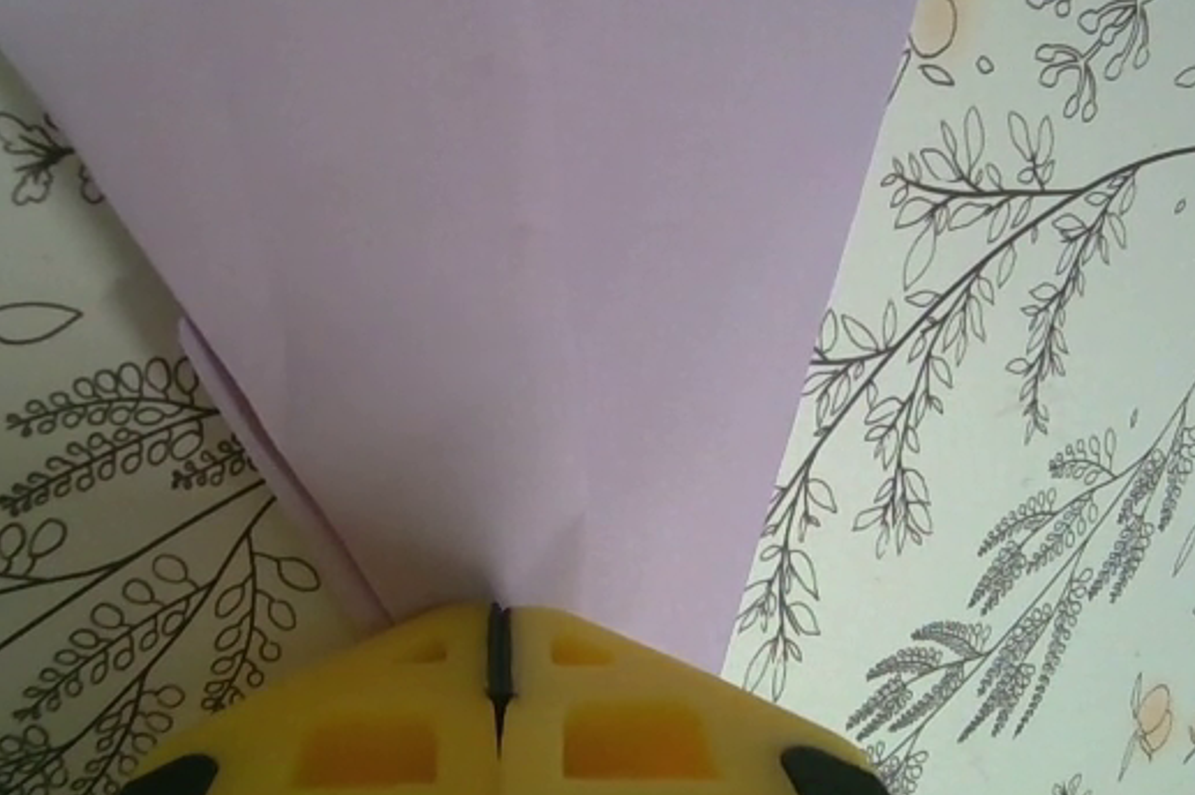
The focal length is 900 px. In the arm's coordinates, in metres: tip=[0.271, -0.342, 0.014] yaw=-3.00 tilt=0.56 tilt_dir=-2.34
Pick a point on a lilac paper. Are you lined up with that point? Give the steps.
Lilac paper: at (468, 79)
Where the gripper would land: (489, 645)
Gap right in the image ~ -0.002 m
Gap up in the image ~ 0.058 m
Image right, in the arm's axes = (cos(yaw), sin(yaw)) = (cos(-3.00), sin(-3.00)) = (-0.990, -0.141)
Image up, in the arm's axes = (-sin(yaw), cos(yaw)) = (0.141, -0.990)
Move = gap right * image right + gap up * image up = -0.002 * (-0.990, -0.141) + 0.058 * (0.141, -0.990) = (0.010, -0.057) m
Goal = tip + move = (0.271, -0.342) + (0.010, -0.057) = (0.281, -0.399) m
Length of the move = sqrt(0.010**2 + (-0.057)**2) = 0.058 m
Lined up (within 0.02 m)? 0.058 >= 0.02, so no
